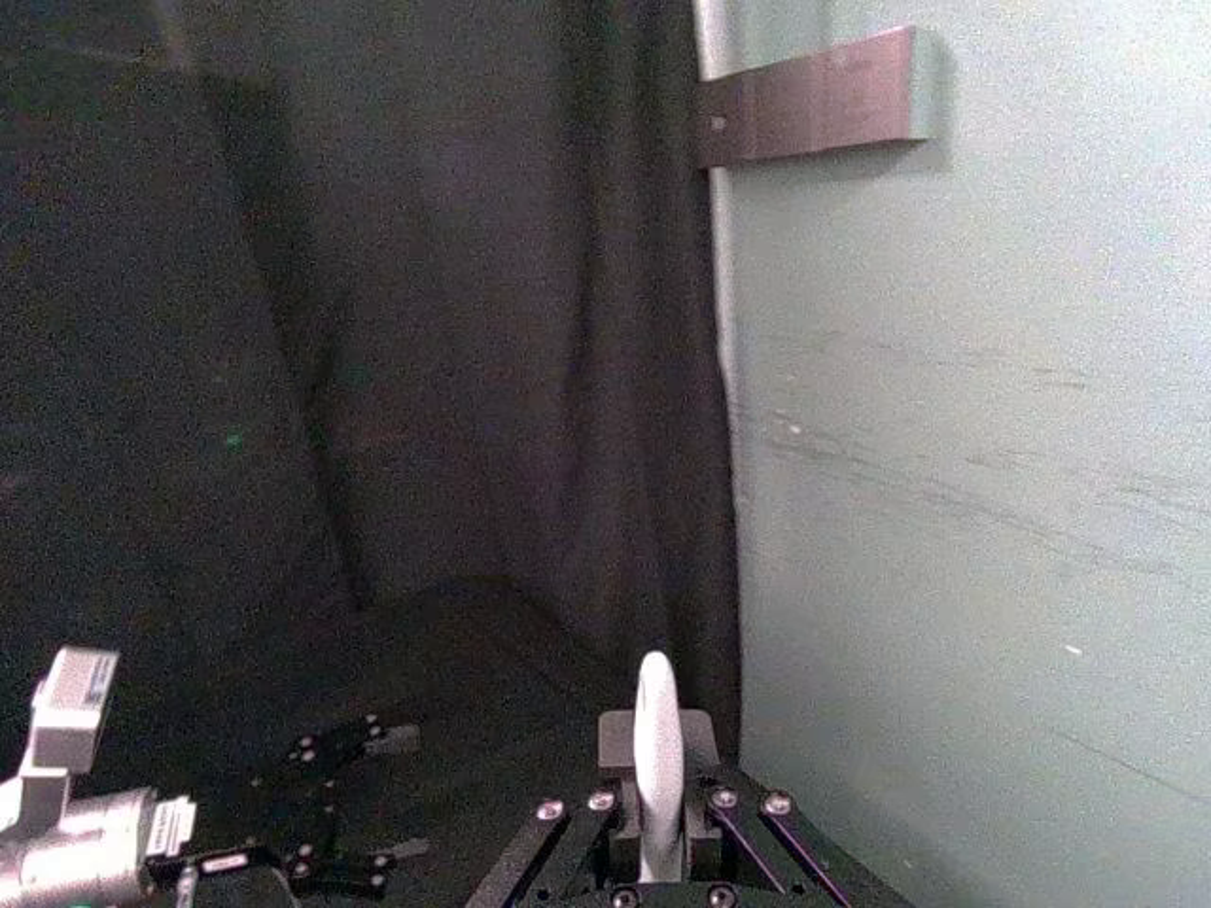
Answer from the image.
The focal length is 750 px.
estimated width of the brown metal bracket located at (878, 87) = 82 millimeters.
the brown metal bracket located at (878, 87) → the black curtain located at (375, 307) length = 541 millimeters.
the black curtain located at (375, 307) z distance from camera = 817 millimeters.
